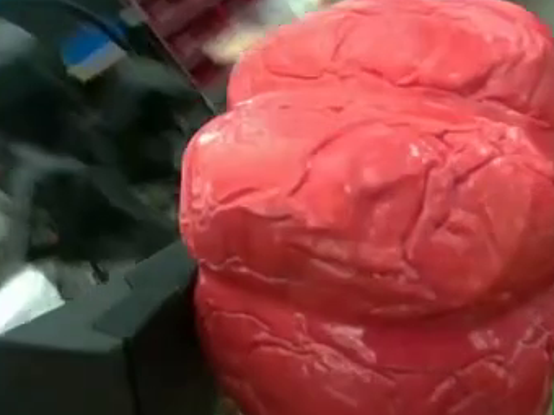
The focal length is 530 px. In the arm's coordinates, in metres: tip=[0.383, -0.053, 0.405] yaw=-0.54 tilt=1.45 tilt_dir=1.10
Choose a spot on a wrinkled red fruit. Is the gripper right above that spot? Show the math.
Wrinkled red fruit: at (383, 209)
Going straight down, the gripper lands at: (396, 227)
Error right in the picture ≈ 0.010 m (measured parallel to the ground, though from here the point appears left of the landing spot)
Error up in the picture ≈ -0.032 m (measured parallel to the ground, though from here the point appears above the landing spot)
Picture right, in the arm's axes = (cos(yaw), sin(yaw)) = (cos(-0.54), sin(-0.54)) = (0.858, -0.514)
Picture up, in the arm's axes = (-sin(yaw), cos(yaw)) = (0.514, 0.858)
Move = error right × picture right + error up × picture up = 0.010 × (0.858, -0.514) + (-0.032) × (0.514, 0.858) = (-0.008, -0.033) m
New position = tip + move = (0.383, -0.053) + (-0.008, -0.033) = (0.375, -0.086) m
Length of the move = √((-0.008)² + (-0.033)²) = 0.034 m
Lined up (within 0.02 m)? 0.034 ≥ 0.02, so no
